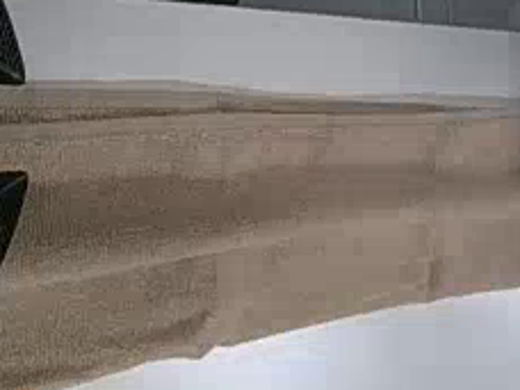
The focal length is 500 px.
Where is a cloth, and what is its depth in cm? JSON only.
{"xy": [240, 215], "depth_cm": 28.7}
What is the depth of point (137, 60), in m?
0.267
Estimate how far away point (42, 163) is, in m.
0.242
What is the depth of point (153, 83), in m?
0.273
